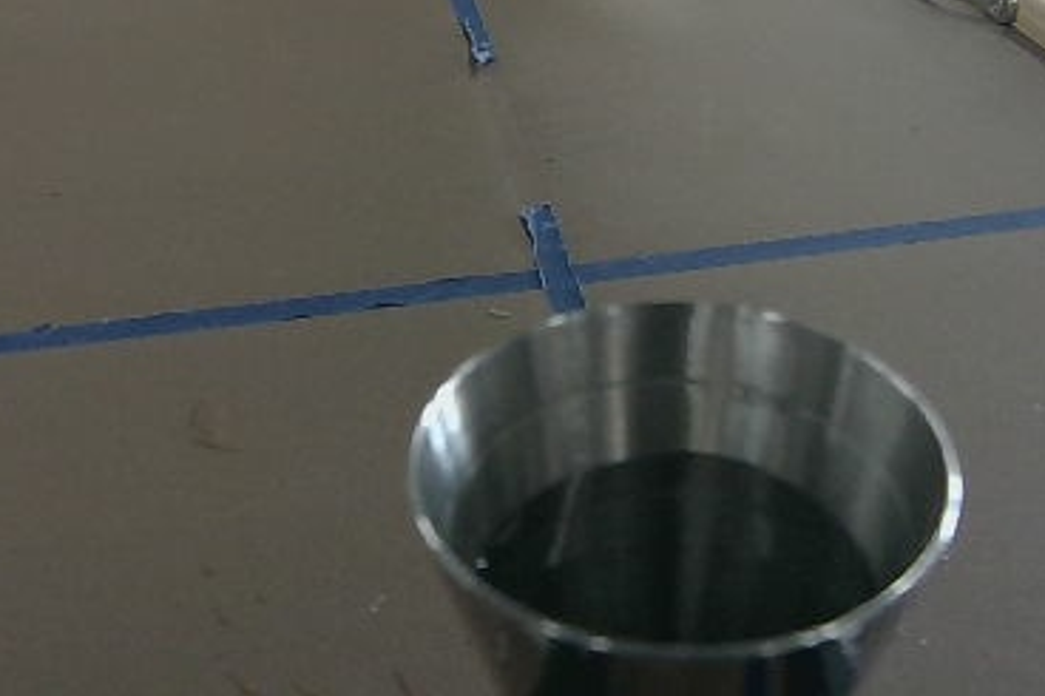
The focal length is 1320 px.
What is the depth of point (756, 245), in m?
0.378
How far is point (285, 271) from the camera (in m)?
0.370
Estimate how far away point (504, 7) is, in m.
0.560
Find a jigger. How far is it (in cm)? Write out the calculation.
Pixel: (685, 507)
Opposite edges: (486, 663), (944, 436)
Apparent span = √((944 − 486)² + (663 − 436)²) = 511 px
Physical span ≈ 5.9 cm
Distance from the camera = focal length × physical span / apparent span = 1320 × 5.9 / 511 = 15.2 cm
